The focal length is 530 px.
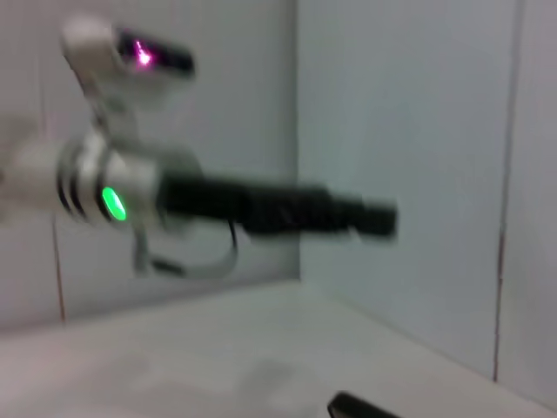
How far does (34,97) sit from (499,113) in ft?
1.826

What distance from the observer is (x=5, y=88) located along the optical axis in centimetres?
66.5

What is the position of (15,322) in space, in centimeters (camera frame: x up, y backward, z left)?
(-15.4, -73.2, 37.0)

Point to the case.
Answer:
[357,407]

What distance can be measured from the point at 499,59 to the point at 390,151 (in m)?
0.186

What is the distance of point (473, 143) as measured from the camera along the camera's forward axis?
548 mm

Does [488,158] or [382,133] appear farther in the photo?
[382,133]

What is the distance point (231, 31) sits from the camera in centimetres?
77.0

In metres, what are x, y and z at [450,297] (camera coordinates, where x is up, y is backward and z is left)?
(-0.100, -0.609, -0.191)

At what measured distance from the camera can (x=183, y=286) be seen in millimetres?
835

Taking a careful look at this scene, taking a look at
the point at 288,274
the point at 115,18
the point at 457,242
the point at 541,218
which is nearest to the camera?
the point at 541,218

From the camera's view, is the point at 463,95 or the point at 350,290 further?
the point at 350,290

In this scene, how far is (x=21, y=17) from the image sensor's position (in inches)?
25.64

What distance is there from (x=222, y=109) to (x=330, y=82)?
0.547 ft

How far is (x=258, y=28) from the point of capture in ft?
2.583

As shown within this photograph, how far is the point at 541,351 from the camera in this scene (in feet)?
1.682

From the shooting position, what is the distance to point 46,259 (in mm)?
739

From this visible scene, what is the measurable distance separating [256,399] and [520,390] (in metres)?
0.268
